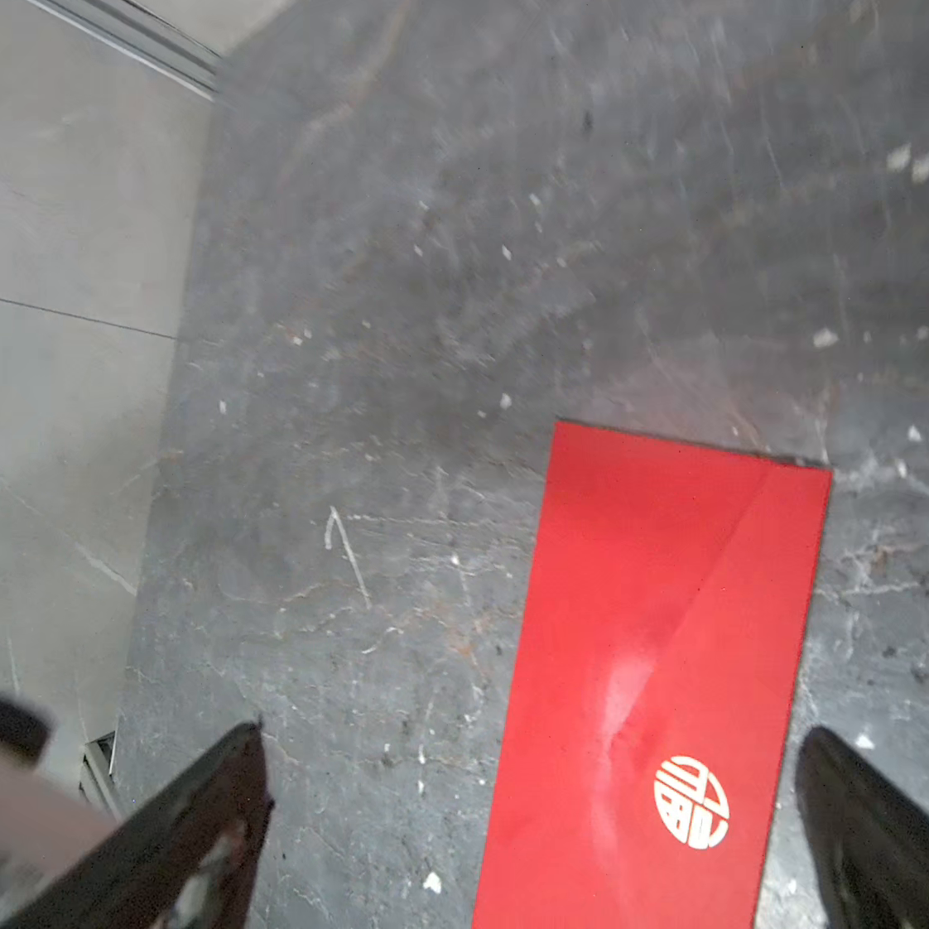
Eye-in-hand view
Measured from the camera, the bright red paper envelope at pixel [681, 533] is 8 in away.
Lining my fingers up with the bright red paper envelope at pixel [681, 533] takes a sideways move of 2 in right.
